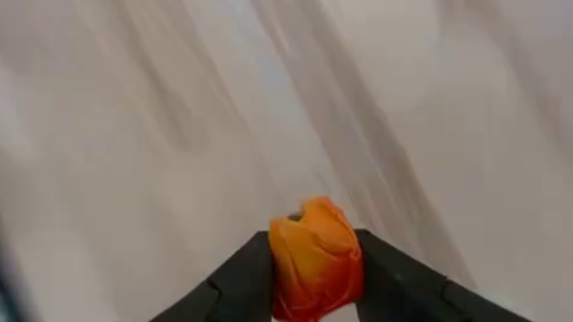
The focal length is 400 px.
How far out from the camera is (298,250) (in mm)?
87

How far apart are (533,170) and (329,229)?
0.256 feet

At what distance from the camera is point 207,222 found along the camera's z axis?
15.0 centimetres

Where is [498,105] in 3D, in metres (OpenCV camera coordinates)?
(0.067, -0.018, 0.129)

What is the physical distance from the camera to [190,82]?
0.490 feet

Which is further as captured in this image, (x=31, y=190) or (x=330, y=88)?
(x=31, y=190)

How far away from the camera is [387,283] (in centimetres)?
7.7

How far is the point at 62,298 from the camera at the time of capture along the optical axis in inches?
6.44

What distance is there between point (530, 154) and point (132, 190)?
0.468 feet

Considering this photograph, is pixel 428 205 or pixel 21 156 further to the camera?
pixel 21 156

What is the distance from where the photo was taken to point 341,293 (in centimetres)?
8.7

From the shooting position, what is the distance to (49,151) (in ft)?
0.534

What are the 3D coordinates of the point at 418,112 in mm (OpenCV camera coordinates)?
(44, -16, 134)

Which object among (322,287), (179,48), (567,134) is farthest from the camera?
(179,48)

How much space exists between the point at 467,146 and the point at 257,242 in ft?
0.258

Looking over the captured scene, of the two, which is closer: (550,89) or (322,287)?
(322,287)

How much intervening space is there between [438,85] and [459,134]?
1.7cm

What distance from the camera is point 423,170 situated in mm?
134

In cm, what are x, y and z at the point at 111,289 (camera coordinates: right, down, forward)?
(-7.3, 5.4, 15.9)

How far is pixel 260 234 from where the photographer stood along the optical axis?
3.99 inches

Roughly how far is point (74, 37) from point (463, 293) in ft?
0.542

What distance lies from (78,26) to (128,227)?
8.4 centimetres

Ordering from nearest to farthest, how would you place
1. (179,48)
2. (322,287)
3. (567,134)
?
(322,287) → (567,134) → (179,48)
